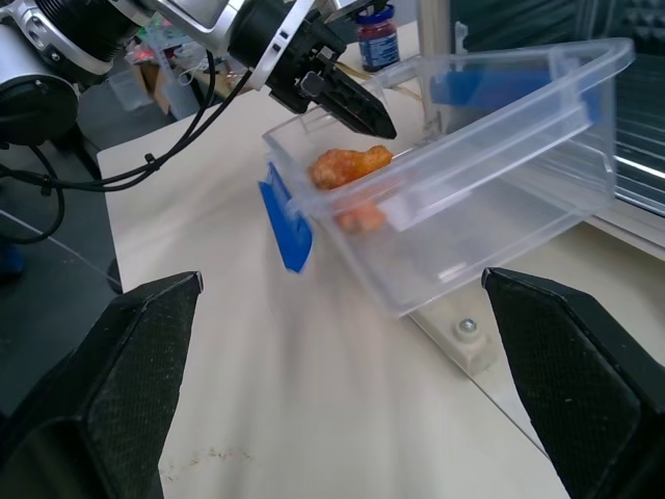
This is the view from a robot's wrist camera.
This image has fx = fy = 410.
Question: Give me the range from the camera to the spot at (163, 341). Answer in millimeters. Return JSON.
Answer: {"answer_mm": 79}

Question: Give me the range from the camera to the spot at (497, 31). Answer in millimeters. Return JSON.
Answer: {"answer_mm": 340}

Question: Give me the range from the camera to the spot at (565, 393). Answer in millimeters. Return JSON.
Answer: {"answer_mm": 70}

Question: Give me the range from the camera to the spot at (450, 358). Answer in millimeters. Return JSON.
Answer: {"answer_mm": 237}

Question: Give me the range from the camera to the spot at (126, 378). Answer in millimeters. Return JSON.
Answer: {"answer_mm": 64}

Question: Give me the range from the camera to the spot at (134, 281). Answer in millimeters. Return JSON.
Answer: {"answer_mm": 372}

